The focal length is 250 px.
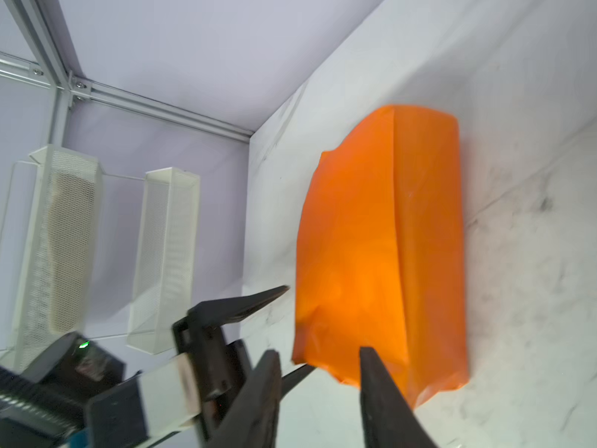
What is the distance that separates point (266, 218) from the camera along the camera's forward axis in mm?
565

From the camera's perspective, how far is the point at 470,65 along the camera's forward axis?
20.6 centimetres

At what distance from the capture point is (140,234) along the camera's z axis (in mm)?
584

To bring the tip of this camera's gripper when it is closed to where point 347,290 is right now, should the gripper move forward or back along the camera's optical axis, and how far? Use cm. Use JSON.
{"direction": "forward", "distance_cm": 10.2}

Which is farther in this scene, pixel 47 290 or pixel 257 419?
pixel 47 290

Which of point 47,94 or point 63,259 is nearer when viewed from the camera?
point 63,259

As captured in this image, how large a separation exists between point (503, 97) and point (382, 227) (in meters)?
0.138

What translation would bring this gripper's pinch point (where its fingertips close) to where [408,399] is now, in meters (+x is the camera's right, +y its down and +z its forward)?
(0.061, 0.053, 0.057)

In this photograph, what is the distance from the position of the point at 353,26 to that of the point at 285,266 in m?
0.380

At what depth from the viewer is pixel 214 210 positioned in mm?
691

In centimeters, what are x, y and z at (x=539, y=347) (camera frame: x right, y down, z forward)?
(16.0, 7.6, 15.6)

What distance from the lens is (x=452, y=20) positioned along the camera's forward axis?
223 mm

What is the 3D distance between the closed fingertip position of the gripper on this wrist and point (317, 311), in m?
0.134

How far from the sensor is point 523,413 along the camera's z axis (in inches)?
6.34

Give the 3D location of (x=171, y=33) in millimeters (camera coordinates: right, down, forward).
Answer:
(-205, -290, 422)

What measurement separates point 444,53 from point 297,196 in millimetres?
288

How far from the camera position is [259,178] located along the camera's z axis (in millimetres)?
624

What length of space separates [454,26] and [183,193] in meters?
0.496

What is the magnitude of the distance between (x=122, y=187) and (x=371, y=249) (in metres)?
0.606

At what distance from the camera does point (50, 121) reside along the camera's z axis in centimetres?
52.7

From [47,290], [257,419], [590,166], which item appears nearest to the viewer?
[257,419]

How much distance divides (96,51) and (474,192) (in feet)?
2.099

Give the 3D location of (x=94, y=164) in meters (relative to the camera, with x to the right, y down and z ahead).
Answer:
(-0.361, -0.100, 0.474)

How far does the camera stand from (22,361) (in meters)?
0.404

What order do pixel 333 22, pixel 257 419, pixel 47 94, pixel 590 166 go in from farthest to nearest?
pixel 47 94 > pixel 333 22 > pixel 590 166 > pixel 257 419

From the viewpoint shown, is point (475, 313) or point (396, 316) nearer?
point (396, 316)

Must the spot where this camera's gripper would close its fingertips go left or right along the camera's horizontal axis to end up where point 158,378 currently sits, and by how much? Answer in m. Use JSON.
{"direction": "left", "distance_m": 0.088}
